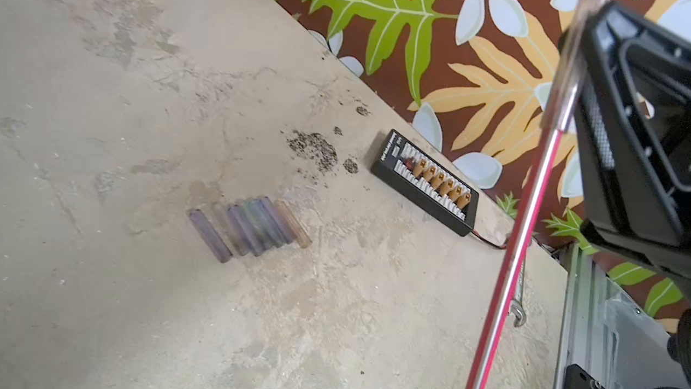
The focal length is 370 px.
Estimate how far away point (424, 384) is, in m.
0.34
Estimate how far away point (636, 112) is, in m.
0.13
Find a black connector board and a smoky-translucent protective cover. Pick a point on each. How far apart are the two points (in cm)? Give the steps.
Black connector board: pixel (424, 187), depth ≈ 44.1 cm
Smoky-translucent protective cover: pixel (572, 56), depth ≈ 13.4 cm
Gap in the image plane ≈ 3.3 cm
Depth gap = 44.1 - 13.4 = 30.7 cm
Distance = sqrt(gap in the image plane^2 + depth gap^2) = sqrt(3.3^2 + 30.7^2) = 30.9 cm
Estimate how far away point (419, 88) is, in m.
0.56
